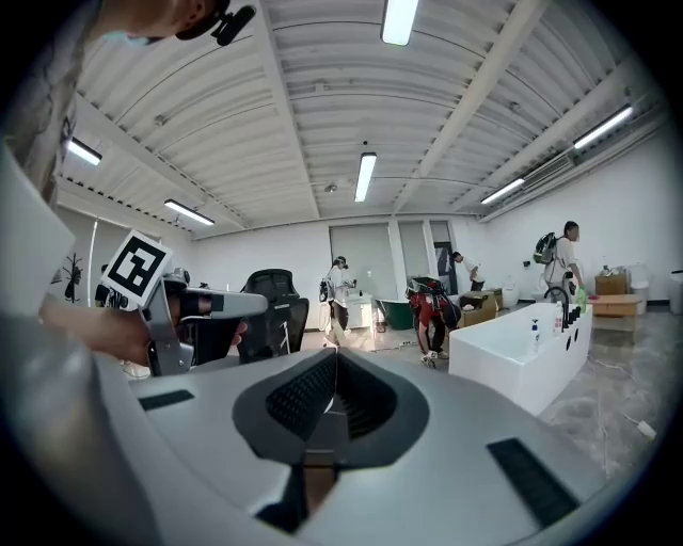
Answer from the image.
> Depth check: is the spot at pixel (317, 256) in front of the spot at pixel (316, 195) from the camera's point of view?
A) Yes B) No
B
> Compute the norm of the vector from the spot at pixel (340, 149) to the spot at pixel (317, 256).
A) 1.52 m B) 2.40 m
B
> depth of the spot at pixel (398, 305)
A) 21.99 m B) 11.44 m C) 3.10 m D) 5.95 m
C
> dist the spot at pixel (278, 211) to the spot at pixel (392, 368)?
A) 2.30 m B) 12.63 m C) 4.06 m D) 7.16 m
C
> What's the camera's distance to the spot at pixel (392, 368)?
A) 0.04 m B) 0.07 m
B
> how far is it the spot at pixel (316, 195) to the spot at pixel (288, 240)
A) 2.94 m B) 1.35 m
B
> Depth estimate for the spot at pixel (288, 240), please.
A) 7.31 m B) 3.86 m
B
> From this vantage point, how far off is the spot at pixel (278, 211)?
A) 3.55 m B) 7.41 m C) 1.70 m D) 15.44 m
A
